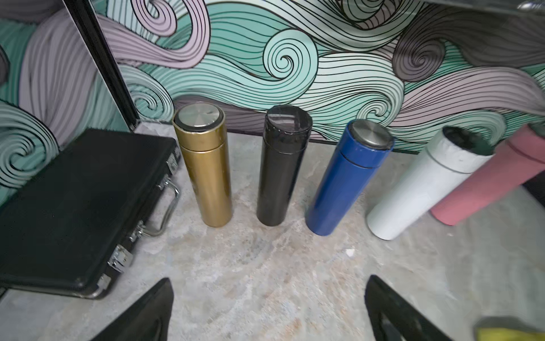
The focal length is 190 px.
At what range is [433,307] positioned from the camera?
1.085 ft

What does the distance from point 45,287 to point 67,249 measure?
4.5 cm

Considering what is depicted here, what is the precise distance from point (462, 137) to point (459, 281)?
280 mm

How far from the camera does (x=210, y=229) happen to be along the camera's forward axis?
38.1 centimetres

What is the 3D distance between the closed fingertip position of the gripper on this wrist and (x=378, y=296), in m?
0.05

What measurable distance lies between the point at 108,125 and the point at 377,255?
0.73 meters

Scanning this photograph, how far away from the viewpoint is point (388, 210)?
361 millimetres

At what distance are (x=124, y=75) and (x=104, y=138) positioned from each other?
0.654ft

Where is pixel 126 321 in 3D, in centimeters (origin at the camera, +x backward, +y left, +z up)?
(-6.7, 5.0, -4.8)

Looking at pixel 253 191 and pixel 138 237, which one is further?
pixel 253 191

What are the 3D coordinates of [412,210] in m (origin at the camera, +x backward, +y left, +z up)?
(-0.328, -0.248, -0.059)

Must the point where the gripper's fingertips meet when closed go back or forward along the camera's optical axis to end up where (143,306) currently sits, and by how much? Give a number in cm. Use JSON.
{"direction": "back", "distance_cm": 2.2}

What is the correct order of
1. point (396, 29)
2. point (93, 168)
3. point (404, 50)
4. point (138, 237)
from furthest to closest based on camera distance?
point (404, 50) → point (396, 29) → point (93, 168) → point (138, 237)

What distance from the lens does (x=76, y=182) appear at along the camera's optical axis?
1.125 ft

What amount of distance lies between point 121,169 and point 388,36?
62.5 centimetres

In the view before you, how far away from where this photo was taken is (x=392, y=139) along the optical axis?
0.806 feet

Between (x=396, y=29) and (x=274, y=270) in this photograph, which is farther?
(x=396, y=29)

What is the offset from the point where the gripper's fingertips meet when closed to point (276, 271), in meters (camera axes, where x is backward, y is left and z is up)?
(-0.248, -0.014, -0.114)

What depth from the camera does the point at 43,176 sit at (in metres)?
0.35

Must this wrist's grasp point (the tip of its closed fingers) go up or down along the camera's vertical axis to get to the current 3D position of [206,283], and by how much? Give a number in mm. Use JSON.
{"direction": "down", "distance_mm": 122}

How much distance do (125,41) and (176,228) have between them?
0.44 meters

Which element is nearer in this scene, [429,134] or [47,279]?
[47,279]

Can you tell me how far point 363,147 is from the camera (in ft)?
0.77

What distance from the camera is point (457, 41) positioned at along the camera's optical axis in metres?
0.43

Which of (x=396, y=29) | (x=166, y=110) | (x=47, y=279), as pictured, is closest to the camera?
(x=47, y=279)

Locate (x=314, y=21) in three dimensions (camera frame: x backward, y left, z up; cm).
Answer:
(-41.7, -9.9, 31.2)

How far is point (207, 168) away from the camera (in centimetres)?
26.2
